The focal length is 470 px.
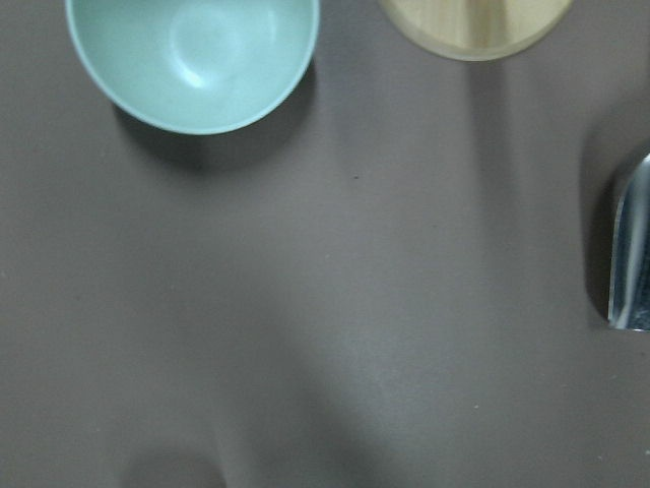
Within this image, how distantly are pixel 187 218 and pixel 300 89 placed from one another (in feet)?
0.379

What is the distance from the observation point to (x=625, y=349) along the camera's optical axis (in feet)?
1.143

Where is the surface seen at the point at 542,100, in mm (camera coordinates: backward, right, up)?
(-322, 149, 98)

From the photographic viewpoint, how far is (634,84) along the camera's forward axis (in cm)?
32.3

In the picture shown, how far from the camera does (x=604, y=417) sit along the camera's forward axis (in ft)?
1.165

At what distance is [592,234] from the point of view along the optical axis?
1.102ft

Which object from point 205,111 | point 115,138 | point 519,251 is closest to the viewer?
point 205,111

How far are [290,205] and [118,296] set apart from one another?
0.448 ft

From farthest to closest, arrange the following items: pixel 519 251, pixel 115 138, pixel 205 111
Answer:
pixel 519 251
pixel 115 138
pixel 205 111

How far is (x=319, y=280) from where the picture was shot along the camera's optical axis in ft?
1.090

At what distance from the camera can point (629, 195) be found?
12.10 inches

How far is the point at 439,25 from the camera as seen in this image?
30.6cm

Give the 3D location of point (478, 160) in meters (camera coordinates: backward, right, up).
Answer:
(-0.325, 0.106, 0.057)

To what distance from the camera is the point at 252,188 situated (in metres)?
0.322

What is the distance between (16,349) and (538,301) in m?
0.374

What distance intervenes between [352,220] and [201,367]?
0.151m

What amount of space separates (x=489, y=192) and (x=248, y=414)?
23.5 centimetres

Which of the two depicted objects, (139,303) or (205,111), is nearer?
(205,111)

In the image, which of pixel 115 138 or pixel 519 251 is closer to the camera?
pixel 115 138

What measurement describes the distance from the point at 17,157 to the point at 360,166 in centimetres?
22.9

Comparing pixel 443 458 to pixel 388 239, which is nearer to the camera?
pixel 388 239

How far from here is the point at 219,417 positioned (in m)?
0.343

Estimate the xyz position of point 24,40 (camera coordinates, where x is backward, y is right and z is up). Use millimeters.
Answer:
(-303, -195, 131)
